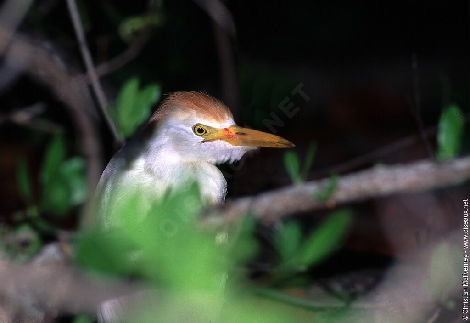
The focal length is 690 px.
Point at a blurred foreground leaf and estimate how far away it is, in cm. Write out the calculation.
Pixel: (325, 238)
Edges: (299, 264), (350, 211)
Size in the image = √((350 - 299)² + (264 - 211)²) = 74 px
Actual size ≈ 4.6 cm
Depth = focal length × actual size / size in the image = 690 × 4.6 / 74 = 42.9 cm
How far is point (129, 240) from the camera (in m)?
0.37
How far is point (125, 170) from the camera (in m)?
0.65
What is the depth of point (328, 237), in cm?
43.1
